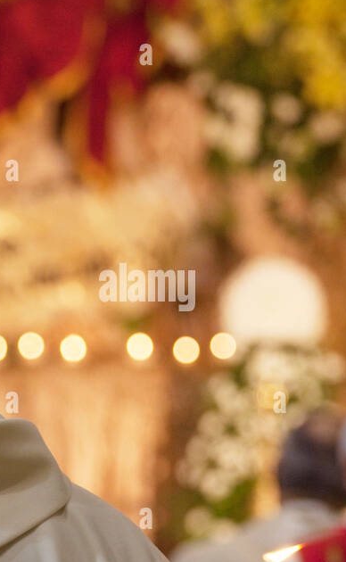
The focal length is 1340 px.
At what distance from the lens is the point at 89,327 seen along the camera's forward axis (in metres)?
6.81

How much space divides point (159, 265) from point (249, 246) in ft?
1.51

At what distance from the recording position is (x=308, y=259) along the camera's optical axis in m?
6.73

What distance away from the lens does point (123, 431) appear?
677cm

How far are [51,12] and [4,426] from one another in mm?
6088

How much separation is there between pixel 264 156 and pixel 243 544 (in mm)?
3111

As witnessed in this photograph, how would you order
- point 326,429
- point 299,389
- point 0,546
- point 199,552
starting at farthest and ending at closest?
point 299,389
point 199,552
point 326,429
point 0,546

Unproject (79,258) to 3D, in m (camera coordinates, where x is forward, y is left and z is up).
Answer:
(6.82, 0.47, 0.12)

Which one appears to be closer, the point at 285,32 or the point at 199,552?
the point at 199,552

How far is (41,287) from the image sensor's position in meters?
6.82

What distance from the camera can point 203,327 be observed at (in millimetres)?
6692

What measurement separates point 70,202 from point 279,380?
1.48m

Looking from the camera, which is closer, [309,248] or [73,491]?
[73,491]

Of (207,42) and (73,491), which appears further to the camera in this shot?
(207,42)

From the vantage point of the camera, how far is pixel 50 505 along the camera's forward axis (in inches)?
49.5

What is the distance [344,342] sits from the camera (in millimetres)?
6691

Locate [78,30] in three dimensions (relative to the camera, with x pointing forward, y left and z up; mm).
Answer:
(7106, 502, 1319)

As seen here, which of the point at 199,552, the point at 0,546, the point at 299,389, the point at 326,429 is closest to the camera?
the point at 0,546

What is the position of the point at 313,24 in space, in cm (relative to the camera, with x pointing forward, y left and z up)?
(677, -70, 128)

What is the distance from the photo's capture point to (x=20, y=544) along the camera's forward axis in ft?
4.06

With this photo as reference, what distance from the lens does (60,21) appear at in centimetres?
711

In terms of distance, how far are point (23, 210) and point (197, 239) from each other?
0.93 meters

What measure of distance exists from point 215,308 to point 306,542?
4.11 meters
